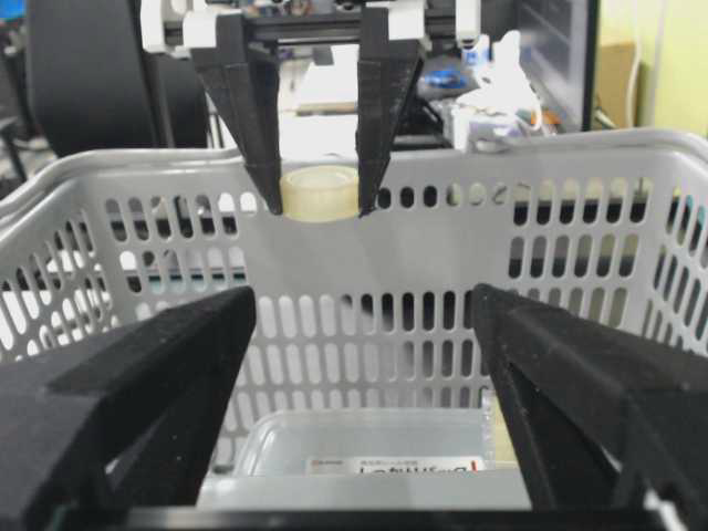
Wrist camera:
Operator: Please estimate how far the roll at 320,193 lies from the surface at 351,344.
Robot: Roughly 0.138 metres
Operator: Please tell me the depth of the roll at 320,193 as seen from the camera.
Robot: Roughly 0.278 metres
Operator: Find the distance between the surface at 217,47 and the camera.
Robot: Roughly 0.267 metres
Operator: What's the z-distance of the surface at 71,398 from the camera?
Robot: Roughly 0.086 metres
